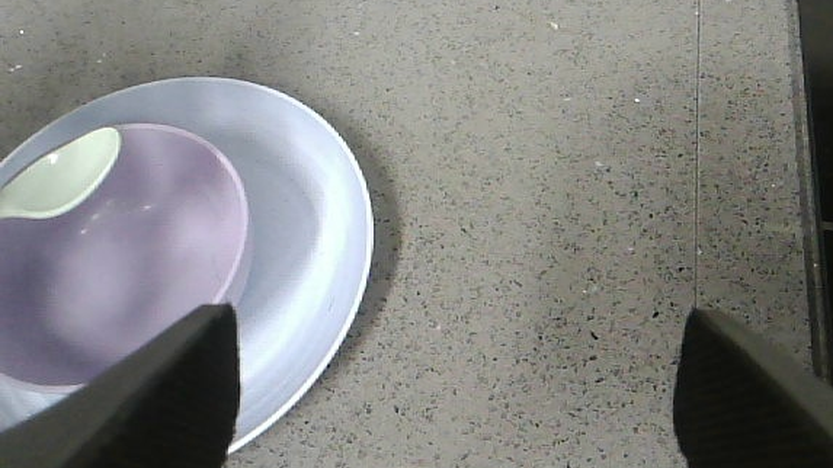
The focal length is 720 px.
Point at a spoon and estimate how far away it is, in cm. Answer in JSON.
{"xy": [63, 179], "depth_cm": 38.0}
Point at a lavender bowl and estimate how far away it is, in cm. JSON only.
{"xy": [98, 275], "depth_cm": 38.1}
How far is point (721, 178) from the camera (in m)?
0.405
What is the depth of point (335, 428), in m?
0.342
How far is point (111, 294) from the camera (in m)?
0.375
